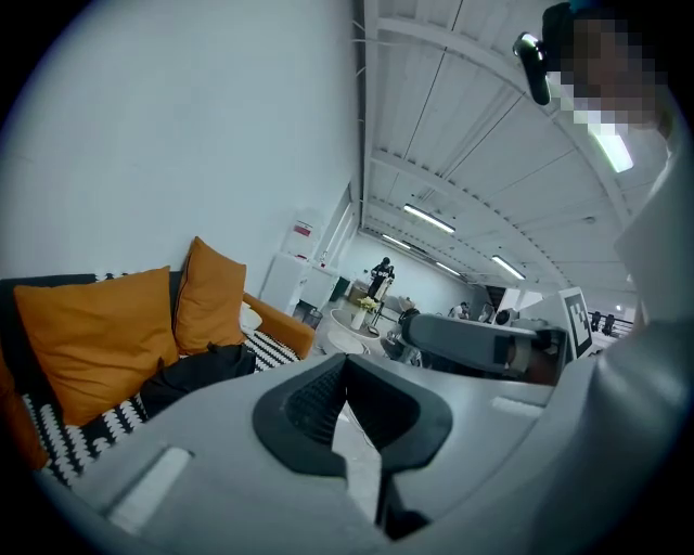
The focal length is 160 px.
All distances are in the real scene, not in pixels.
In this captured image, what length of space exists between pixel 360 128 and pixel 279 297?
250.8 cm

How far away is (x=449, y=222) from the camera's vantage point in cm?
346.5

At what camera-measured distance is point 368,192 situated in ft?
12.693

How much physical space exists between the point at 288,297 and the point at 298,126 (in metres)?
1.378

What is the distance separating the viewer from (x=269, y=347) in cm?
85.1

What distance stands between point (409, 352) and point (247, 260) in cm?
199.3

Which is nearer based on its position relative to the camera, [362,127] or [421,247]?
[362,127]

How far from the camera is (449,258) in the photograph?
16.883ft

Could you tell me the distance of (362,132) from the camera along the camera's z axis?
205.2 cm

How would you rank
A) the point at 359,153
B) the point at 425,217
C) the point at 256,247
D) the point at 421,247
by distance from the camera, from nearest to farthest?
1. the point at 256,247
2. the point at 359,153
3. the point at 425,217
4. the point at 421,247

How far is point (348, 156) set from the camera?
2.057 m

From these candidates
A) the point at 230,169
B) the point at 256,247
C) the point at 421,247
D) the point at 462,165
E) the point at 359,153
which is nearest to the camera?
the point at 230,169

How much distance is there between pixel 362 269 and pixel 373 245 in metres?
0.879

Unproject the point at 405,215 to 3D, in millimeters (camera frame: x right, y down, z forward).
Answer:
(1541, -1608, 4252)

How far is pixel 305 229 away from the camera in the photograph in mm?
1414

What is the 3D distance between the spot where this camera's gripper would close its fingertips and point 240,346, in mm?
689

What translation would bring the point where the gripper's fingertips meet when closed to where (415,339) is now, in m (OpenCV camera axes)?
(0.041, -0.004, 0.000)

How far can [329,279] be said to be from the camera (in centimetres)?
245.7

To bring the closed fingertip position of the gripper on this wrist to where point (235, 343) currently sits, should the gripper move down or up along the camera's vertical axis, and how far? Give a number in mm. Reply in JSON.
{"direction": "down", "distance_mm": 318}

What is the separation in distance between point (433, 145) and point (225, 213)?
2.455 meters

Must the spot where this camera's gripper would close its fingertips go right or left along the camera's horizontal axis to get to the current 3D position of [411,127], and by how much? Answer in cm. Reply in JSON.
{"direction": "right", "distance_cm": 77.3}

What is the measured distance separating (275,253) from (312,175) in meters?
0.848

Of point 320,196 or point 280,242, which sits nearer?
point 280,242

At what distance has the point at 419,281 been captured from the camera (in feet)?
17.183

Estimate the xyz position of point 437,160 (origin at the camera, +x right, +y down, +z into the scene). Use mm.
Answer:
(1283, -1636, 1927)

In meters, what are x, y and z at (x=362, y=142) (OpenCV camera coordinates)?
(0.216, -2.139, 2.242)

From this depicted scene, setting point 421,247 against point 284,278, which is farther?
point 421,247
